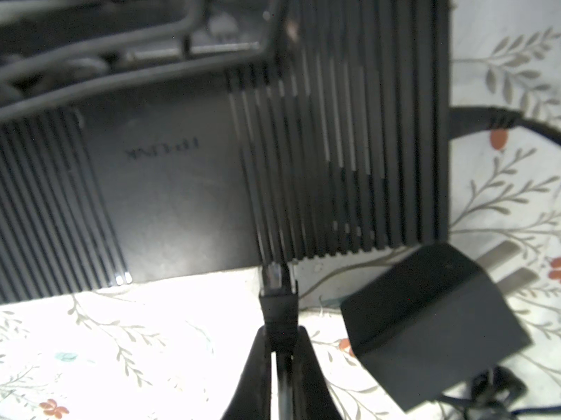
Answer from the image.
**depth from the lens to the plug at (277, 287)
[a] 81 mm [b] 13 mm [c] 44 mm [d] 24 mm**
[a]

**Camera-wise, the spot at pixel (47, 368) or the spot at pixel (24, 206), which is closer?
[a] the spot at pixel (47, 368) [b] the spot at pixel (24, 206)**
[b]

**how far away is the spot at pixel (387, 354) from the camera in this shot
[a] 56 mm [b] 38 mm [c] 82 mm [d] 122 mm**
[c]

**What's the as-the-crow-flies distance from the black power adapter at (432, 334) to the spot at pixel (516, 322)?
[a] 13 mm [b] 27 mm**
[b]

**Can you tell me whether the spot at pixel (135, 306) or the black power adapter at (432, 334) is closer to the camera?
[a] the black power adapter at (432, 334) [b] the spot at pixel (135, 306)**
[a]

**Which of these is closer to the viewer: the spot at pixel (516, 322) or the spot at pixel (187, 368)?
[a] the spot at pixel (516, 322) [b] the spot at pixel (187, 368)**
[a]

